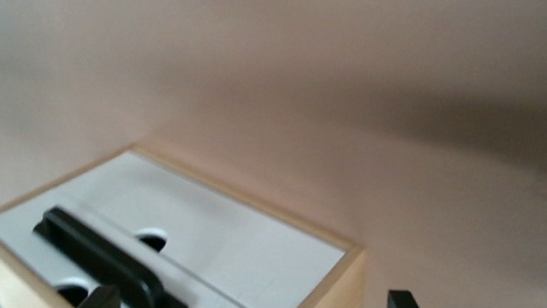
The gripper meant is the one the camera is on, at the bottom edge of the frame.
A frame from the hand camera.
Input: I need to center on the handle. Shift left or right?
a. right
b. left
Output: b
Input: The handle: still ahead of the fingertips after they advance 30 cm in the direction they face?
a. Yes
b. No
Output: b
